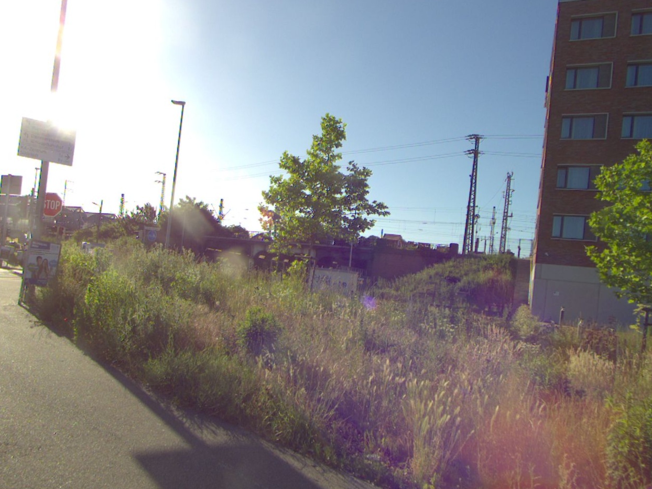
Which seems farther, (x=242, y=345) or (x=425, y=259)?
(x=425, y=259)

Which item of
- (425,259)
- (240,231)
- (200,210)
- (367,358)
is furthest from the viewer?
(240,231)

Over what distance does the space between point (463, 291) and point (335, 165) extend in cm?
2641

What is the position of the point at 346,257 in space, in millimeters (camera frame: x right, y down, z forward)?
(2124, 1343, 55308)

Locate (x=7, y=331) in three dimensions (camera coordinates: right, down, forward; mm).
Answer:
(-4465, 1170, 6939)

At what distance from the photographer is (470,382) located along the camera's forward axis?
5.35 meters

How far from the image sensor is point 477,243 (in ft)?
225

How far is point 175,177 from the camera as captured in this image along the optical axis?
24.7 metres

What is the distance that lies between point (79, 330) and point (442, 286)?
38973mm

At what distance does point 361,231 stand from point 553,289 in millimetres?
21032

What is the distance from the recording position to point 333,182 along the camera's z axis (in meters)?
17.5

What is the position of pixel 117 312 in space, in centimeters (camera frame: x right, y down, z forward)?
(-271, 85, 653)

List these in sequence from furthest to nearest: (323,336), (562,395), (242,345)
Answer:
(323,336)
(242,345)
(562,395)

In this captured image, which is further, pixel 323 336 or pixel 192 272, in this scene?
pixel 192 272

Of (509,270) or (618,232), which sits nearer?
(618,232)

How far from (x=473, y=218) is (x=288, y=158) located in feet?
178

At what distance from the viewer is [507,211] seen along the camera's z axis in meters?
78.9

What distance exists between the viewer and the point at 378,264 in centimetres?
5319

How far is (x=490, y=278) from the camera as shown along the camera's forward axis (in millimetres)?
43638

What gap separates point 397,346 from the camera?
720cm

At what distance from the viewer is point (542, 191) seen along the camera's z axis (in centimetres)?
3442

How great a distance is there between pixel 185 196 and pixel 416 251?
31.6 meters

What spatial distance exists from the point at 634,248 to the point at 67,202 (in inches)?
723
